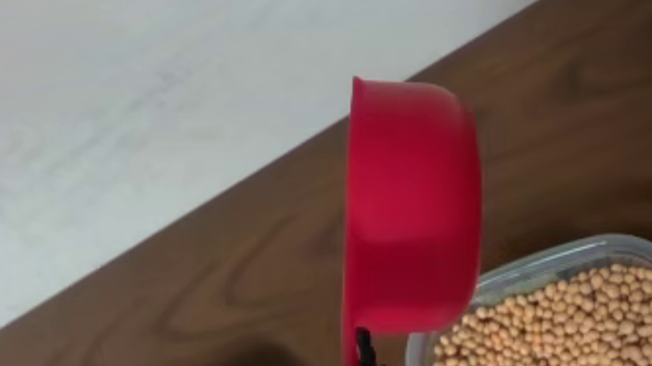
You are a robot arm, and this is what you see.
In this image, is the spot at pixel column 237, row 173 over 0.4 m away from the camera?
Yes.
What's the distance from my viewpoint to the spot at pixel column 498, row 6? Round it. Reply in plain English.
The spot at pixel column 498, row 6 lies at roughly 49 cm from the camera.
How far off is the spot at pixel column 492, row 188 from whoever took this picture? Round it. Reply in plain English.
The spot at pixel column 492, row 188 lies at roughly 46 cm from the camera.
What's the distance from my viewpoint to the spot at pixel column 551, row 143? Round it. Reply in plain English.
The spot at pixel column 551, row 143 has a depth from the camera of 44 cm.
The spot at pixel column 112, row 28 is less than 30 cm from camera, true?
No.
